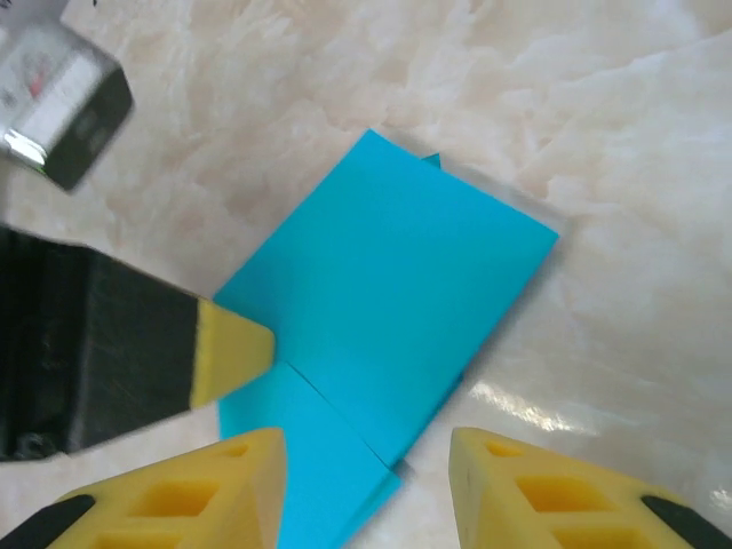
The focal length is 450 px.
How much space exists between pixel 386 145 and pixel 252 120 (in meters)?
0.112

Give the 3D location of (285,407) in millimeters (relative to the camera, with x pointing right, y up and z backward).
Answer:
(-31, -49, -171)

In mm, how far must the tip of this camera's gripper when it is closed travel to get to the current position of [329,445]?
75

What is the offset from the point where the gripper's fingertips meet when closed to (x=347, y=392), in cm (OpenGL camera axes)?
(-0.8, -0.6, -7.2)

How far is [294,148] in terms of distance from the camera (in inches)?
9.34

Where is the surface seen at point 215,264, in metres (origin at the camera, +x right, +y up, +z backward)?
(-0.081, 0.008, -0.241)

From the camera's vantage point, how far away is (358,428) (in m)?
0.162

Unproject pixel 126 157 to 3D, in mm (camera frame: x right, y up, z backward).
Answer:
(-172, 87, -319)

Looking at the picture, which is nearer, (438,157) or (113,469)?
(438,157)

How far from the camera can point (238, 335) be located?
0.489 ft

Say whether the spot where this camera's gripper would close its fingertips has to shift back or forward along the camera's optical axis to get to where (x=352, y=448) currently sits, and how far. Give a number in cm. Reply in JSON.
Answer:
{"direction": "forward", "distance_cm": 6.7}

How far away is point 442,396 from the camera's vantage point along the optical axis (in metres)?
0.157

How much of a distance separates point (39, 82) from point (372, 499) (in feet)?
0.535

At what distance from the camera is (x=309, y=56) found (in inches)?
9.98

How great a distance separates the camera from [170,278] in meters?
0.255

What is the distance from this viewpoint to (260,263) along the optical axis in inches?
7.60

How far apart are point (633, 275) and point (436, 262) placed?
6.4 centimetres

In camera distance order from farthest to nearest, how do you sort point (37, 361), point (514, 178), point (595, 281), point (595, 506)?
point (514, 178), point (595, 281), point (37, 361), point (595, 506)

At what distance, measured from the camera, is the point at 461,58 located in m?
0.202

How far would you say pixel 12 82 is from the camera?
0.118m

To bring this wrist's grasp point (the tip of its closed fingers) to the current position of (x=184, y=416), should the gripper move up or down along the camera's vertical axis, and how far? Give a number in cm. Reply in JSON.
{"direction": "down", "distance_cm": 3.2}

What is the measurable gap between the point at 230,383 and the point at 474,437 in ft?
0.294

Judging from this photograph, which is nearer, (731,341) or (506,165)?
(731,341)

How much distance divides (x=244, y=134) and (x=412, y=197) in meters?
0.134

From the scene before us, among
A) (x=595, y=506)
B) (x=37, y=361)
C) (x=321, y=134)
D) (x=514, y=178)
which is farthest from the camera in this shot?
(x=321, y=134)

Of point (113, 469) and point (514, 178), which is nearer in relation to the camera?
point (514, 178)

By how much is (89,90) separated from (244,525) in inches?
4.78
